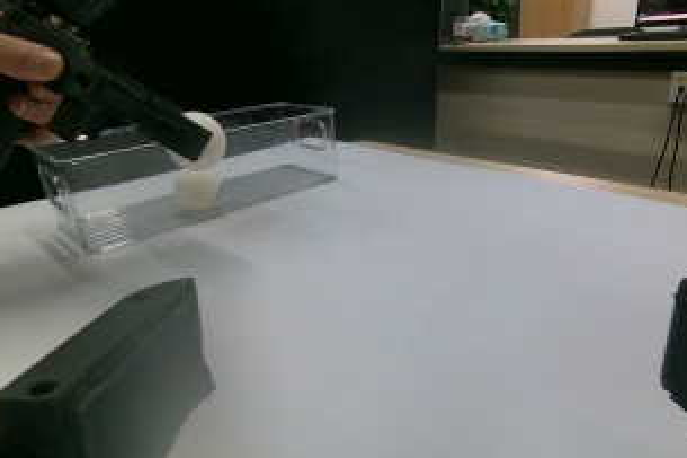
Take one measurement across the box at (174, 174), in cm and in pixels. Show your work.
Actual size ≈ 25.3 cm
Edge pixels: (52, 204), (335, 137)
Size in the image = sqrt((335 - 52)^2 + (204 - 137)^2) = 291 px
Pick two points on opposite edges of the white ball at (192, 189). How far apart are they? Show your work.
Actual size ≈ 3.5 cm
Edge pixels: (176, 189), (219, 189)
Size in the image = 219 - 176 = 43 px
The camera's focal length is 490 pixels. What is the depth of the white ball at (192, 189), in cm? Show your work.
Distance = focal length * actual size / size in the image = 490 * 3.5 / 43 = 39.9 cm
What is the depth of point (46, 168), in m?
0.360
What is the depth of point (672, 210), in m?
0.387
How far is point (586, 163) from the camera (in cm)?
155.6
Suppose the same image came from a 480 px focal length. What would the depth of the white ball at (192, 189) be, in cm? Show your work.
Distance = focal length * actual size / size in the image = 480 * 3.5 / 43 = 39.1 cm
